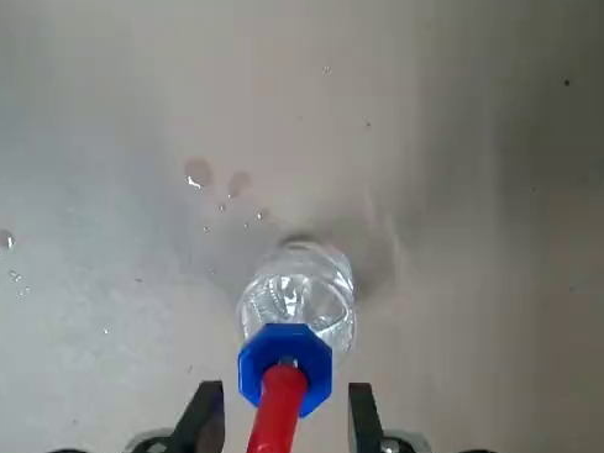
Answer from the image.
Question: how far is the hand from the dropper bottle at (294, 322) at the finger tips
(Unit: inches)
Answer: 1.5 inches.

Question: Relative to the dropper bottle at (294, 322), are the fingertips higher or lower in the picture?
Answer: Lower.

